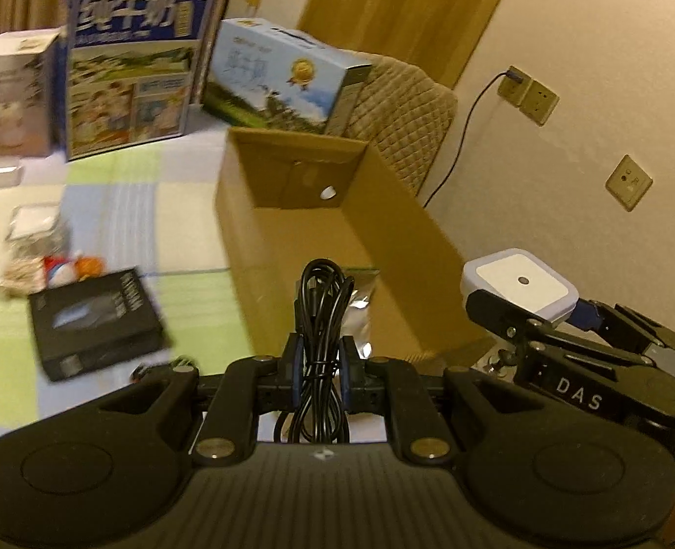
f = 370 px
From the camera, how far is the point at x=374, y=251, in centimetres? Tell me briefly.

The estimated depth of the point at x=374, y=251 from the camera is 52 cm.

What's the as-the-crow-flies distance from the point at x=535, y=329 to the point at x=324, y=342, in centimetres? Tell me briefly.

Straight-line distance, the point at x=535, y=329 to the point at x=324, y=342: 10 cm.

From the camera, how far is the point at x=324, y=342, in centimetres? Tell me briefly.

The point at x=324, y=342 appears at a camera distance of 15 cm.

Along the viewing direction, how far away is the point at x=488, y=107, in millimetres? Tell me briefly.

In camera coordinates, the point at x=488, y=107 has a depth of 823 mm.

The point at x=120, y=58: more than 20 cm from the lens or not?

Yes.

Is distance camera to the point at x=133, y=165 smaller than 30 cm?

No.

